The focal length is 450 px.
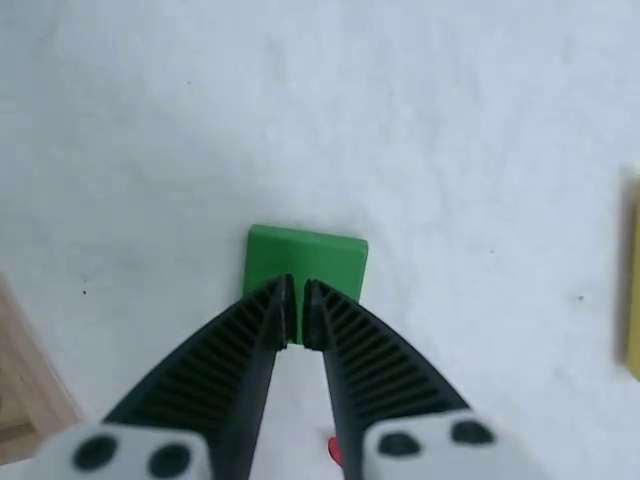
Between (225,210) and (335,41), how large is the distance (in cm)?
5.8

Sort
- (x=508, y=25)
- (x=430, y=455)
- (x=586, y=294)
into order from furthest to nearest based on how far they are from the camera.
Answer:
(x=586, y=294) → (x=508, y=25) → (x=430, y=455)

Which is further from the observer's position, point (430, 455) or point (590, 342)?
point (590, 342)

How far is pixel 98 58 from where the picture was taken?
0.13 m

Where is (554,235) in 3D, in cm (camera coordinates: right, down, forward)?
(6.8, -0.1, 13.7)

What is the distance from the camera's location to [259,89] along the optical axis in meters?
0.13

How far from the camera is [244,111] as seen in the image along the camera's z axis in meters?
0.13

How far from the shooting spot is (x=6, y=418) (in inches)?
6.27

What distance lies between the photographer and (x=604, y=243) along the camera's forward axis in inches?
5.41

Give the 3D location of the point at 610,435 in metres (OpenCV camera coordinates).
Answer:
(0.098, 0.068, 0.157)

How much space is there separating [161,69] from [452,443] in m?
0.12

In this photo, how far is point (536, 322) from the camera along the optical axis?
145mm

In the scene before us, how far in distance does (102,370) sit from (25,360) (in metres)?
0.03

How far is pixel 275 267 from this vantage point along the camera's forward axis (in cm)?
13.6

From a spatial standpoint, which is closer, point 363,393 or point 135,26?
point 363,393

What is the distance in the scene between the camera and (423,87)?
0.414 ft

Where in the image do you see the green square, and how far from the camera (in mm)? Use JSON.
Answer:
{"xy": [305, 261], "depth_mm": 134}

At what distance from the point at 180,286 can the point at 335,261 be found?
5.2 cm
